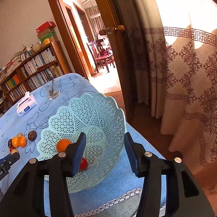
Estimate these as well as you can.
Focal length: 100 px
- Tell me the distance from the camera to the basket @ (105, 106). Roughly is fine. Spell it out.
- Twenty-two centimetres
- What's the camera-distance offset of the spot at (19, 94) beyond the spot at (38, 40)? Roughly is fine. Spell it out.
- Forty-nine centimetres
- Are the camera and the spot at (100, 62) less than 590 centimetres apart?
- Yes
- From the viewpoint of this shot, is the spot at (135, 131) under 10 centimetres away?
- No
